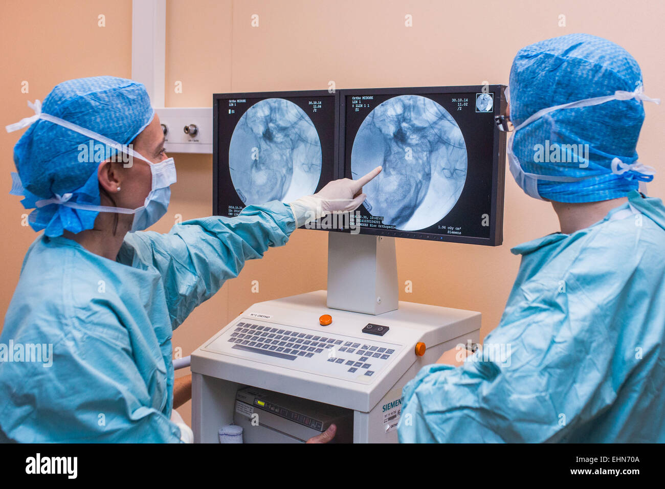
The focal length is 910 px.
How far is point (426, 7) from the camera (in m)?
2.193
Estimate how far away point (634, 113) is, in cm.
147.9
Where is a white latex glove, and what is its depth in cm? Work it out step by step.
Location: (332, 199)
Edge pixels: (293, 216), (380, 172)
Apparent size = √((380 - 293)² + (216 - 172)²) = 97 px
Real size ≈ 21.5 cm
Distance from the camera = focal length · real size / apparent size = 910 · 21.5 / 97 = 201.7 cm
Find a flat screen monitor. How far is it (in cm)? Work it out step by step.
Location: (427, 161)
Edge pixels: (340, 93), (501, 219)
Apparent size = √((501 - 340)² + (219 - 93)²) = 204 px
Real size ≈ 43.9 cm
Distance from the camera = focal length · real size / apparent size = 910 · 43.9 / 204 = 195.8 cm
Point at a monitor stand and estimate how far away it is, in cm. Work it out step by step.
Location: (361, 272)
Edge pixels: (348, 232), (375, 314)
Apparent size = √((375 - 348)² + (314 - 232)²) = 86 px
Real size ≈ 19.3 cm
Distance from the camera = focal length · real size / apparent size = 910 · 19.3 / 86 = 204.2 cm
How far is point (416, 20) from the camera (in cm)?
221.2
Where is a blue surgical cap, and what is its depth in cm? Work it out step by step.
Location: (576, 124)
Edge pixels: (563, 37), (591, 200)
Apparent size = √((591 - 563)² + (200 - 37)²) = 165 px
Real size ≈ 27.2 cm
Distance from the camera = focal length · real size / apparent size = 910 · 27.2 / 165 = 150.0 cm
